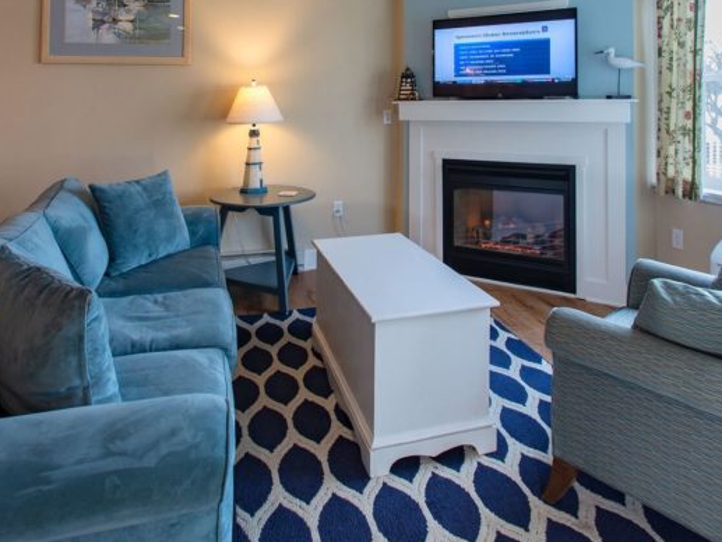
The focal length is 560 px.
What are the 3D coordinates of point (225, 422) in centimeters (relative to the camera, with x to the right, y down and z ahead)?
(-27, 30, 115)

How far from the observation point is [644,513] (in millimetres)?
1696

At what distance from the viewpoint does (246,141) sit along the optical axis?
12.8 ft

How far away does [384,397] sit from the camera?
6.06ft

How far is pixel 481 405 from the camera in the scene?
1.96 meters

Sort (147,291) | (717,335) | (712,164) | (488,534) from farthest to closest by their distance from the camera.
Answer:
(712,164)
(147,291)
(488,534)
(717,335)

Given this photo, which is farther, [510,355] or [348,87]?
[348,87]

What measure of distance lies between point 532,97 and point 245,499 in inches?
111

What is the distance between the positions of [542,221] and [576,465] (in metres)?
2.29

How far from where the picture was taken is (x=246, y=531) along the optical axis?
166 centimetres

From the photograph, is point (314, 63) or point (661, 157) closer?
point (661, 157)

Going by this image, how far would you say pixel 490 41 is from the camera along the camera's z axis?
3489 millimetres

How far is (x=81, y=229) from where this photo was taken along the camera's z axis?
2432mm

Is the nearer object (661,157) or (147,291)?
(147,291)

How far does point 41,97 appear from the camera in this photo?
353 cm

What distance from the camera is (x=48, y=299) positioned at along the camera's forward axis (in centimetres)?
121

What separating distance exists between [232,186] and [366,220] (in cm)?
101

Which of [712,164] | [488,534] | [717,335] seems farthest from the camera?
[712,164]

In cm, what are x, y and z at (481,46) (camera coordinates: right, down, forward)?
(77, -143, 352)

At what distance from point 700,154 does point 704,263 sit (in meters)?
0.61

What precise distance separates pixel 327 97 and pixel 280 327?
177 cm

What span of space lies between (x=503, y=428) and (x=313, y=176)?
2448 mm

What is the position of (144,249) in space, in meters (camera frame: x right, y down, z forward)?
(-1.08, -0.11, 2.83)
